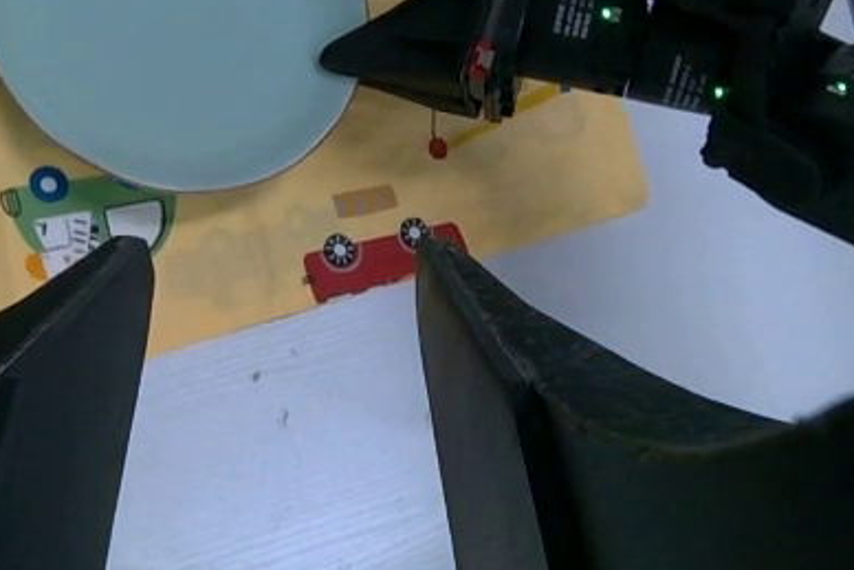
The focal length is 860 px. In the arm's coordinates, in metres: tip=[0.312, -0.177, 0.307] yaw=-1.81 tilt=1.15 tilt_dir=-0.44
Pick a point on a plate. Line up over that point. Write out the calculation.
Plate: at (163, 25)
Where the gripper would land: (52, 316)
Error right in the picture ≈ 0.046 m
Error up in the picture ≈ 0.151 m
Picture right, in the arm's axes = (cos(yaw), sin(yaw)) = (cos(-1.81), sin(-1.81)) = (-0.237, -0.972)
Picture up, in the arm's axes = (-sin(yaw), cos(yaw)) = (0.972, -0.237)
Move = error right × picture right + error up × picture up = 0.046 × (-0.237, -0.972) + 0.151 × (0.972, -0.237) = (0.136, -0.080) m
Goal = tip + move = (0.312, -0.177) + (0.136, -0.080) = (0.448, -0.257) m
Distance to move = √(0.136² + (-0.080)²) = 0.158 m
Lined up before the move (within 0.02 m)? 0.158 ≥ 0.02, so no
